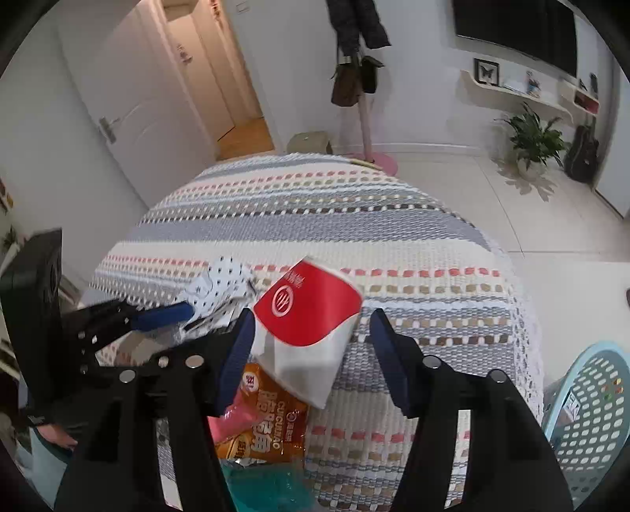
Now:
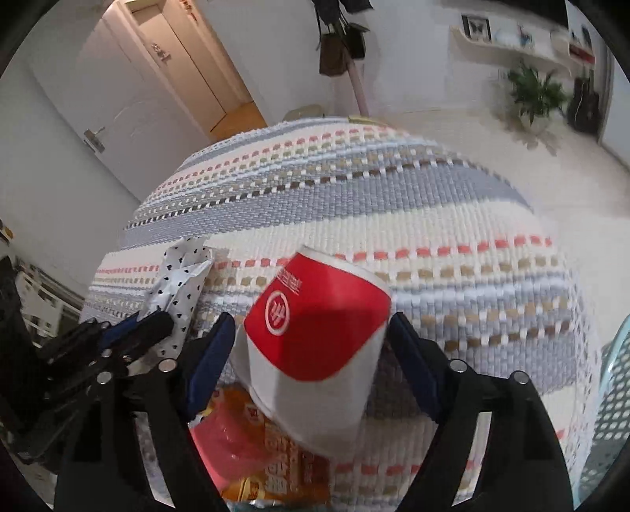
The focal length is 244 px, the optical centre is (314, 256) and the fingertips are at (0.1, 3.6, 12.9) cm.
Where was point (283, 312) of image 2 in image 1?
[288, 300]
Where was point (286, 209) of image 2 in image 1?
[291, 229]
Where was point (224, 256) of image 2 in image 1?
[237, 260]
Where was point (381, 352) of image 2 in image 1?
[350, 338]
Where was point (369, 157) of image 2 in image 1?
[362, 196]
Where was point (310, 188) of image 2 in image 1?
[313, 215]
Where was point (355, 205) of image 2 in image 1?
[345, 233]
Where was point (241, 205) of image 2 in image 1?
[254, 221]
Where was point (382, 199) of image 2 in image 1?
[367, 230]
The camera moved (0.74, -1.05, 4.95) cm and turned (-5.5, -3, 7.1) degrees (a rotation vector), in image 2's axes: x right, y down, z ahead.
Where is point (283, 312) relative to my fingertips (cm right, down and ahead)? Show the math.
Match in image 1: (288, 300)
Lens distortion: small
Corrected for the turn = (288, 300) rotated by (5.5, 3, -7.1) degrees = (305, 278)
Disparity in y = 278 - 312 = -34 px
Pixels from centre = 278 - 256 = 22 px
Depth = (focal length * move down - pixels from centre * move ahead) / disparity = (244 * (-1.05) - 22 * 4.95) / (-34) = (-256.2 - 108.9) / (-34) = -365.1 / (-34) = 10.7 cm
Right of the camera = (x - centre x) * depth / focal length = (283 - 314) * 10.7 / 244 = -1.4 cm
Down from the camera = (y - centre y) * depth / focal length = (312 - 256) * 10.7 / 244 = 2.5 cm
From the fingertips = (right, down, depth) - fingertips = (-1.4, 2.5, 10.7) - (0.1, 3.6, 12.9) = (-1.5, -1.1, -2.2) cm
Between the fingers? maybe
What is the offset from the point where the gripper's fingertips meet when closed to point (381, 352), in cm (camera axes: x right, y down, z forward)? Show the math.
Match in image 1: (350, 338)
Lens distortion: small
Corrected for the turn = (350, 338) rotated by (5.5, 3, -7.1) degrees = (370, 308)
Disparity in y = 308 - 352 = -44 px
Pixels from centre = 308 - 256 = 52 px
Depth = (focal length * move down - pixels from centre * move ahead) / disparity = (244 * (-1.05) - 52 * 4.95) / (-44) = (-256.2 - 257.4) / (-44) = -513.6 / (-44) = 11.7 cm
Right of the camera ~ 3.5 cm
Down from the camera ~ 5.0 cm
From the fingertips = (right, down, depth) - fingertips = (3.5, 5.0, 11.7) - (0.1, 3.6, 12.9) = (3.4, 1.4, -1.2) cm
Between the fingers? maybe
